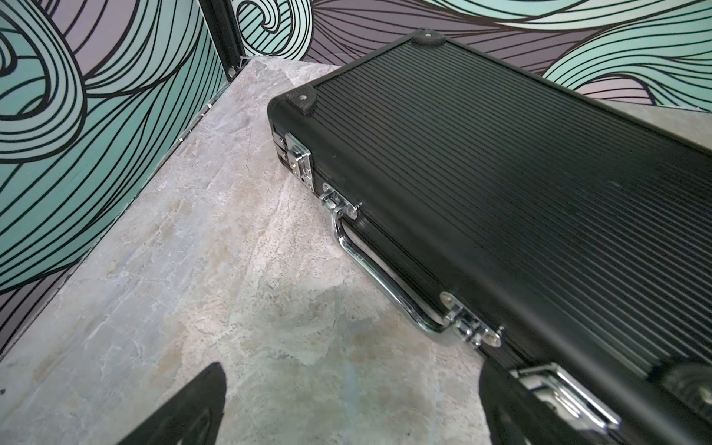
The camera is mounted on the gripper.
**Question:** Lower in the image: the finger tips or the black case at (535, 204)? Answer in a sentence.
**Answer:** In the image, the finger tips appear lower than the black case at (535, 204).

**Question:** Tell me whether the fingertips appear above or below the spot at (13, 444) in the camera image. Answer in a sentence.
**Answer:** In the camera image, the fingertips are above the spot at (13, 444).

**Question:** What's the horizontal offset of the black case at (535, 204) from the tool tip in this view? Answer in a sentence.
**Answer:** Lining my fingers up with the black case takes a sideways move of 11.0 cm right.

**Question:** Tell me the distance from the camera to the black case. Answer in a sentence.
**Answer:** The estimated depth of the black case from the camera is 15.0 cm.

